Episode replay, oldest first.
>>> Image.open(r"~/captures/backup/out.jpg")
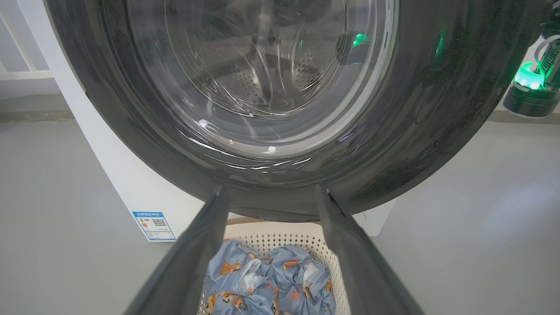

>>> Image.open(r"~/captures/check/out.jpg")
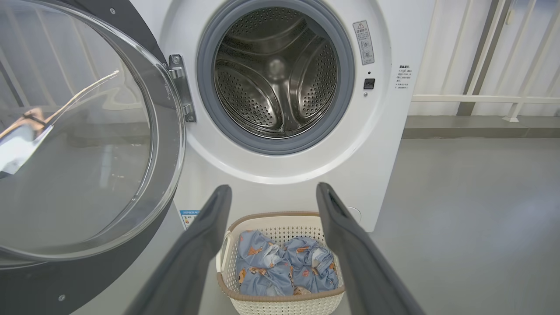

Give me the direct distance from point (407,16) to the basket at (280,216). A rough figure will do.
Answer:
21 in
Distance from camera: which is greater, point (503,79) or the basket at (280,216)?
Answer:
Point (503,79)
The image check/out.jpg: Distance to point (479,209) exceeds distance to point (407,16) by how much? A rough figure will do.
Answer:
14 in
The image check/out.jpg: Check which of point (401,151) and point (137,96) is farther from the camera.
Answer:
Point (401,151)
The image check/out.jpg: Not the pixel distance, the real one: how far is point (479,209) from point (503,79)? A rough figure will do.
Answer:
41 in
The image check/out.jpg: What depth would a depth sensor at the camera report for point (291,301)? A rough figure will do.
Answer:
15 in
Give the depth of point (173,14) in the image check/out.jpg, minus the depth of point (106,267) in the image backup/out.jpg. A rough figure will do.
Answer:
-4 in
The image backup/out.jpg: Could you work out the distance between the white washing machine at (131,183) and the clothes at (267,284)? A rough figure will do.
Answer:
13 in
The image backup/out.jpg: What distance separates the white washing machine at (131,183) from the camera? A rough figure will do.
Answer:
16 in
